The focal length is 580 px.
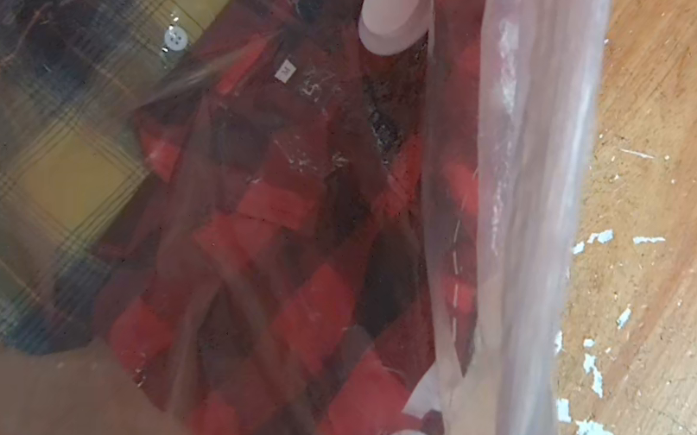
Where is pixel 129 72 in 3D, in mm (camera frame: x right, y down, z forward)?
(-107, -72, 333)

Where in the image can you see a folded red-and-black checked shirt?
(285, 223)

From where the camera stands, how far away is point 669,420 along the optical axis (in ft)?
0.95

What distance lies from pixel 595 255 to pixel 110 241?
0.26m

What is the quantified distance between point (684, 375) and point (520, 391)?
0.866 ft

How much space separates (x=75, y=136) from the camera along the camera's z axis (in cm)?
33.2

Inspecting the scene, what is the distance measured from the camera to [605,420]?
29.6 centimetres

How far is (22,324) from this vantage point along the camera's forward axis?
34.3 cm

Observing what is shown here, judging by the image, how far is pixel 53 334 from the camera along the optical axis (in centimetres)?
34.4

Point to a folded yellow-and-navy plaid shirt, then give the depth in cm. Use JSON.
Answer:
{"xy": [1, 72], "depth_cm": 33.9}

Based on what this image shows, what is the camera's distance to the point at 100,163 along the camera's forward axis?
0.33 metres

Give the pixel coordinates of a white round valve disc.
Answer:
(397,8)

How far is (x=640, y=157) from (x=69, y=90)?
12.35 inches

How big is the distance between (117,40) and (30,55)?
0.04m

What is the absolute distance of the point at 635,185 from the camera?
321 millimetres

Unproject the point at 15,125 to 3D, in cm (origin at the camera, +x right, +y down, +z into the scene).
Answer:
(-15.6, -4.5, 33.4)

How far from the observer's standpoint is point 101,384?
0.36 m
